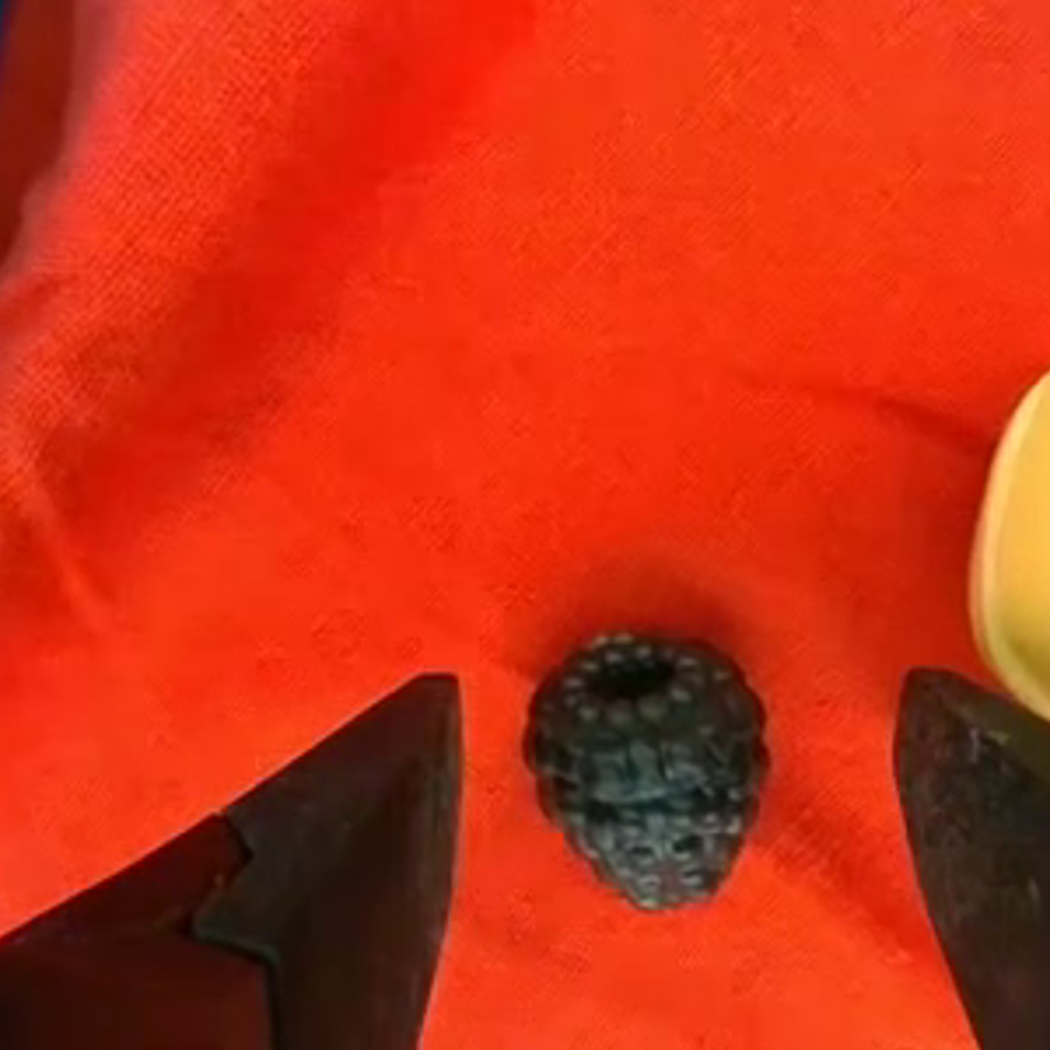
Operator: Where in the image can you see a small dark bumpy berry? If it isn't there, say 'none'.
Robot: (649, 764)
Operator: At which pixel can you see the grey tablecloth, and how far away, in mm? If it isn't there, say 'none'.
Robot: none
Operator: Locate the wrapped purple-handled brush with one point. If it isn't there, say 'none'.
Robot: none
